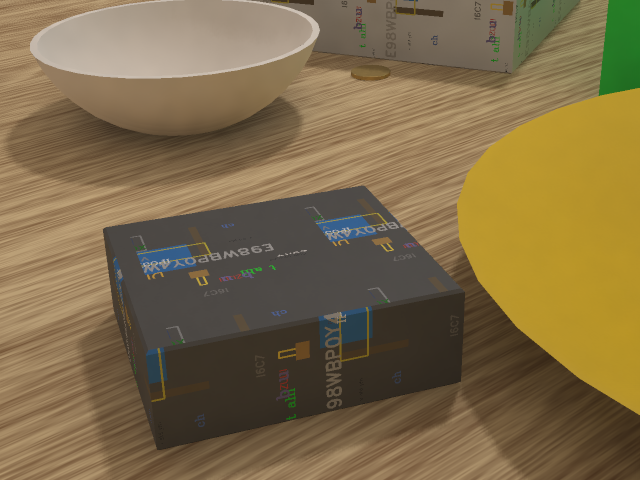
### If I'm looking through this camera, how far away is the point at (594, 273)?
0.296 m

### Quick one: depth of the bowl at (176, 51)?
0.485 m

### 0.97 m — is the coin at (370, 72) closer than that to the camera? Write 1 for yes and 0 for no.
1

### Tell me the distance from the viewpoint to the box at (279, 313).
0.243 m

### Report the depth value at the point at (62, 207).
0.366 m

